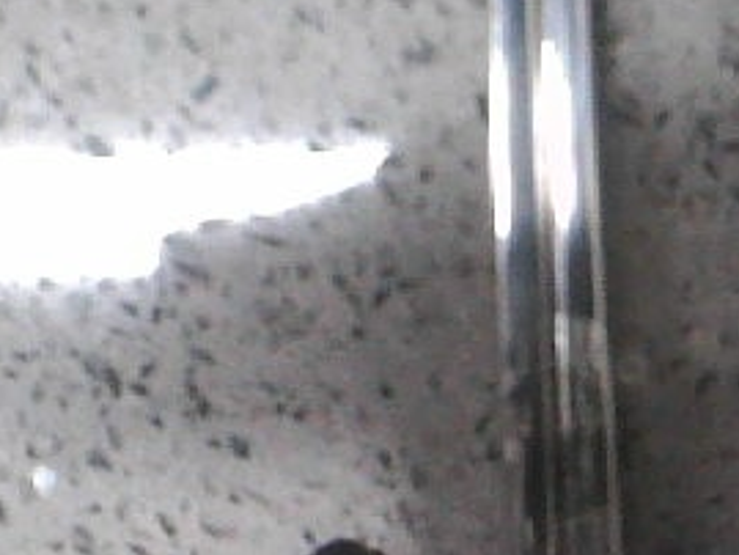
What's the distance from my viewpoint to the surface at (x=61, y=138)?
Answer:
Approximately 128 millimetres.
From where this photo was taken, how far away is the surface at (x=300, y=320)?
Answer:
I'd say 130 millimetres.
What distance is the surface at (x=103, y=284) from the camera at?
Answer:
Looks like 132 millimetres.
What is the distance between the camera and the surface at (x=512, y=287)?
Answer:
Close to 124 millimetres.
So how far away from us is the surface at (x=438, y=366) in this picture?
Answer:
I'd estimate 128 millimetres.
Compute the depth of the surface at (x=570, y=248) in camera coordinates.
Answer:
Somewhere near 122 millimetres.
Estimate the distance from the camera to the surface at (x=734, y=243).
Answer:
Maybe 119 millimetres.
